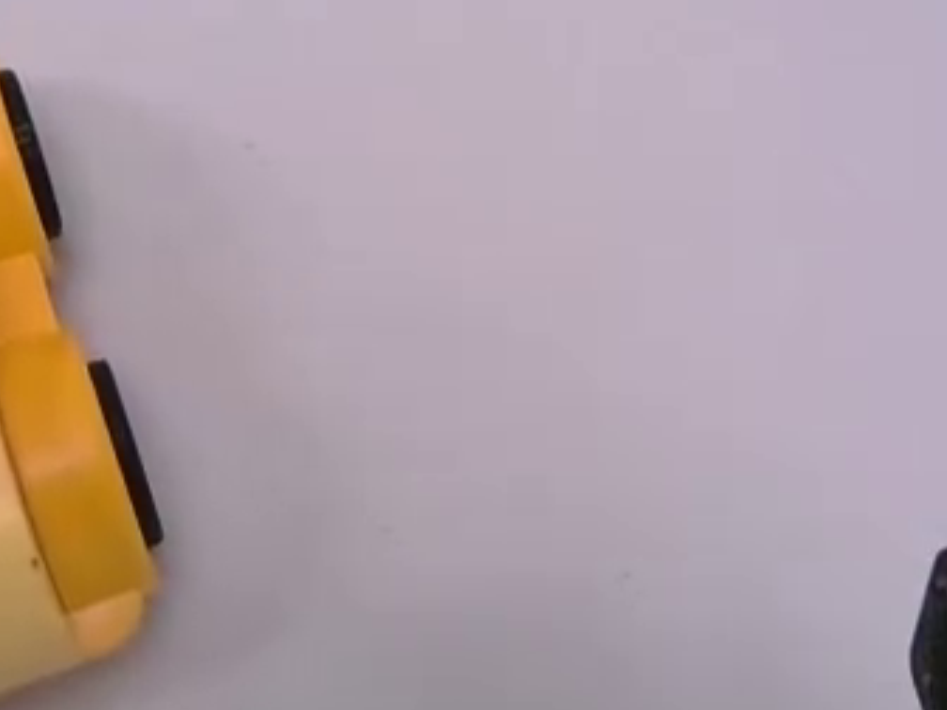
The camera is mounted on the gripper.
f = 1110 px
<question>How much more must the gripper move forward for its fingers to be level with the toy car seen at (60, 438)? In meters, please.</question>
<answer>Along where the gripper points, the separation between its tips and the toy car seen at (60, 438) is 0.037 m.</answer>
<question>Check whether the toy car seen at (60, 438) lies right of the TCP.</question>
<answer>No</answer>
